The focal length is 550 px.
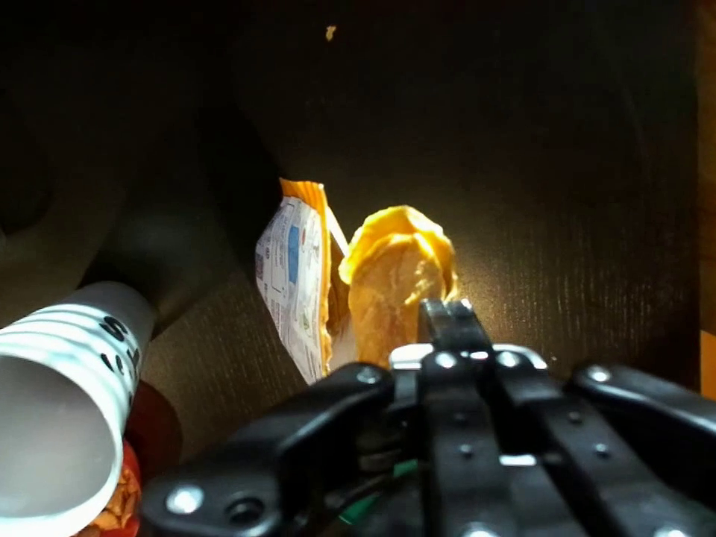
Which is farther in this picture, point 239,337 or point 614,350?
point 614,350

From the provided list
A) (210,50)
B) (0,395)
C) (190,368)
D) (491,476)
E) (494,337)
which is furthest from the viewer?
(494,337)

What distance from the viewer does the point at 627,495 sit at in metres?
0.077

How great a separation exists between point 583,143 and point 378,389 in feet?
1.206

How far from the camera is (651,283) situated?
1.512 feet

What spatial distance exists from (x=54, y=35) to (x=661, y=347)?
0.522 m

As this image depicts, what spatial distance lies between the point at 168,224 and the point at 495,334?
26.8 centimetres

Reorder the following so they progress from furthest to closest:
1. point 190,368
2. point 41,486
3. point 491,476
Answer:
point 190,368
point 41,486
point 491,476

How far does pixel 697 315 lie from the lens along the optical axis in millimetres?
478

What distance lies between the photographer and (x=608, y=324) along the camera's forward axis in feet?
1.518

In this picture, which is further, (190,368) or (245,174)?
(190,368)

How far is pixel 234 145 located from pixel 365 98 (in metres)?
0.098

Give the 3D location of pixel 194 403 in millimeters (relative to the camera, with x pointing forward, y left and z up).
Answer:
(421, 127, -105)

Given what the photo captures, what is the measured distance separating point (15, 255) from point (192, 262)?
119 millimetres

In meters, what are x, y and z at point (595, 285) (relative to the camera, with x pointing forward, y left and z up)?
(0.451, -0.194, -0.014)

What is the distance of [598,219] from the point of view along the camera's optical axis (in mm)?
438

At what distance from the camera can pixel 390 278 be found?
0.192 m

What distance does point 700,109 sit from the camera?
43.3cm

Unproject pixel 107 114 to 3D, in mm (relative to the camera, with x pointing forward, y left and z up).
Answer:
(364, 167, 103)

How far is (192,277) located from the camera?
0.398 m

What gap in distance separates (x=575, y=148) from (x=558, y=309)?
0.129 m

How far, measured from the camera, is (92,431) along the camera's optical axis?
32.4 centimetres
